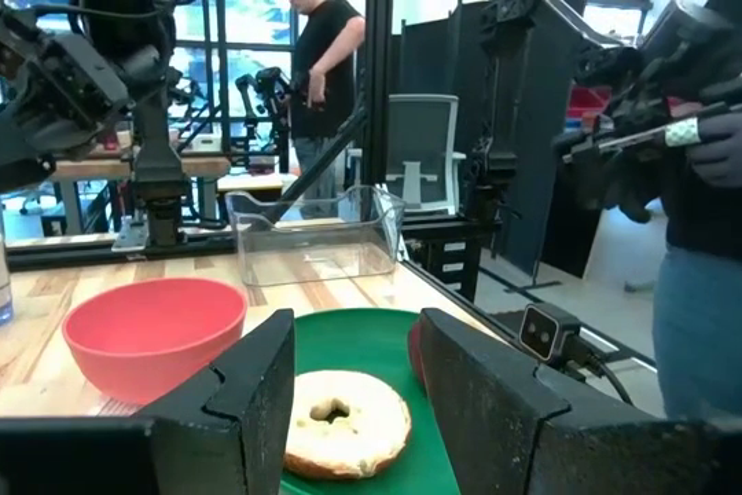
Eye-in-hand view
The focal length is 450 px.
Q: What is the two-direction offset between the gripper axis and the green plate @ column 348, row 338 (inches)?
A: 0.8 inches to the right and 7.1 inches down
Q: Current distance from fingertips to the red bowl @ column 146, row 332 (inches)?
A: 14.7 inches
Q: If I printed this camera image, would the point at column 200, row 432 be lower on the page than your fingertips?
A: yes
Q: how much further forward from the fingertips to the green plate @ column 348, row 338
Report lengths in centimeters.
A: 29.6 centimeters
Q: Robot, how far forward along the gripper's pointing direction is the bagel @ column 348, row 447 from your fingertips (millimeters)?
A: 135 millimeters
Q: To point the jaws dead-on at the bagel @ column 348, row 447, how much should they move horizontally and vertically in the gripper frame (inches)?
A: 0.4 inches to the right and 6.5 inches down
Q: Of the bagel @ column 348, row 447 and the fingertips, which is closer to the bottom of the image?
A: the bagel @ column 348, row 447
